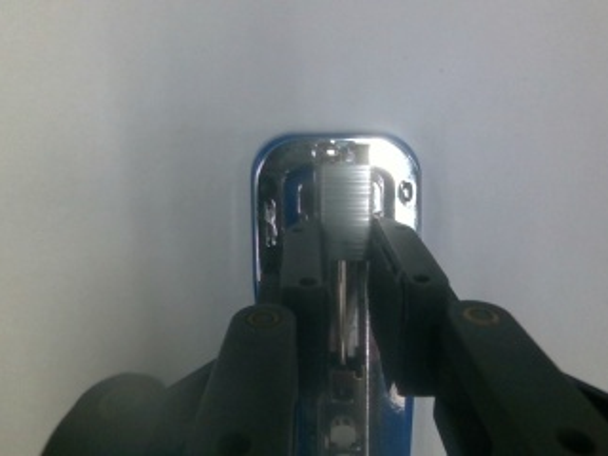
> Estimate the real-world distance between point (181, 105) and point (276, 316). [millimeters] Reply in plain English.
They're about 103 mm apart.
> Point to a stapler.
(337, 190)
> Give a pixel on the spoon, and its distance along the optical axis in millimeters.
I'd need a view that shows the spoon, and this one doesn't.
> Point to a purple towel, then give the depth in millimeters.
The camera can't see the purple towel from here.
